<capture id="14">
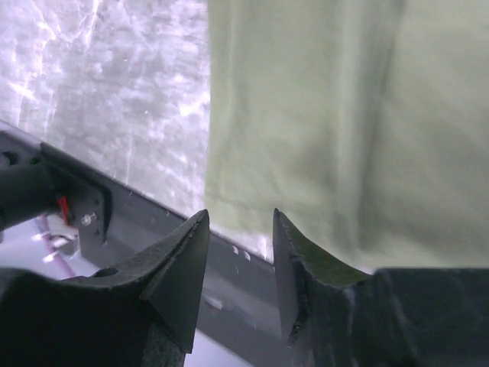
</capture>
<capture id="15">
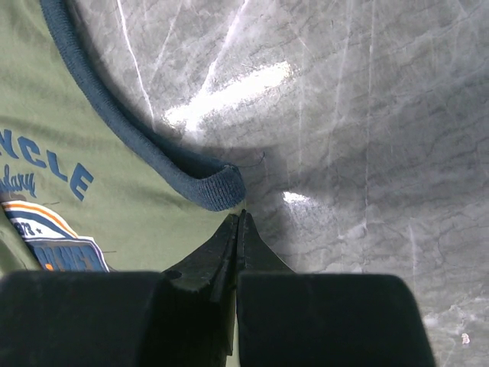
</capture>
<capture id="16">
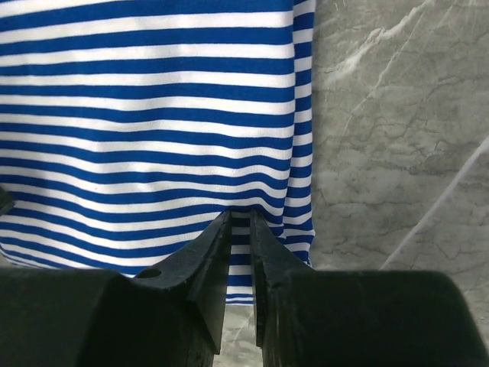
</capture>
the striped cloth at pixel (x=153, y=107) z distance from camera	5 inches.
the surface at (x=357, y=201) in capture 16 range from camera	5 inches.
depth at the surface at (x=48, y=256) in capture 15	10 inches.
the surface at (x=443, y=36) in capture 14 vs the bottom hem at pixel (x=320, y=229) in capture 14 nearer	The surface at (x=443, y=36) in capture 14.
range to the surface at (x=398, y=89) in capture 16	5 inches.
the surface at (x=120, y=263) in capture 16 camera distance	7 inches.
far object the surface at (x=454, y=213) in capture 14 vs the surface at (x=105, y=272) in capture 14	The surface at (x=454, y=213) in capture 14.
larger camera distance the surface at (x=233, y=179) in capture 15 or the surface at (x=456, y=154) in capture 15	The surface at (x=233, y=179) in capture 15.
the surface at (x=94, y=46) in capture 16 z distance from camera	5 inches.
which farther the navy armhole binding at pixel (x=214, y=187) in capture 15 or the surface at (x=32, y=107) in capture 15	The surface at (x=32, y=107) in capture 15.
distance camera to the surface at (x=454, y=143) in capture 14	6 inches.
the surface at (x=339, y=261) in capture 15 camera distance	7 inches.
